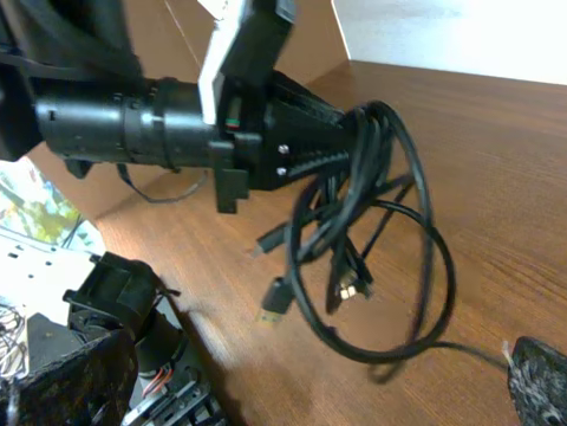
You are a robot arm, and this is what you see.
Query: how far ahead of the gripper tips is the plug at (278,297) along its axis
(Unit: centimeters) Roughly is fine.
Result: 11 cm
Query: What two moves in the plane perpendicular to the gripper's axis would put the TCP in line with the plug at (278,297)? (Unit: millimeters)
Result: Left by 29 mm, down by 69 mm
